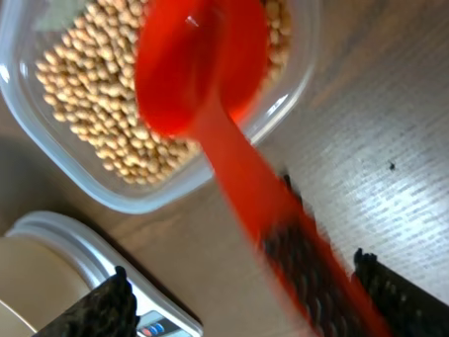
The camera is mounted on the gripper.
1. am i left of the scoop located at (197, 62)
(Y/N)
N.
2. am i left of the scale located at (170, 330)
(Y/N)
N.
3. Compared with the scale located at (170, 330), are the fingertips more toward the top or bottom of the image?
Top.
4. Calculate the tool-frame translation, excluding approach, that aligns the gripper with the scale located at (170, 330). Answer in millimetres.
Left: 67 mm; down: 221 mm.
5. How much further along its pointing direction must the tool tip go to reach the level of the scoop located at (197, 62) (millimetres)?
54 mm.
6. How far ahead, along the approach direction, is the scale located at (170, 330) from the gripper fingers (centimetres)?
17.0 cm.
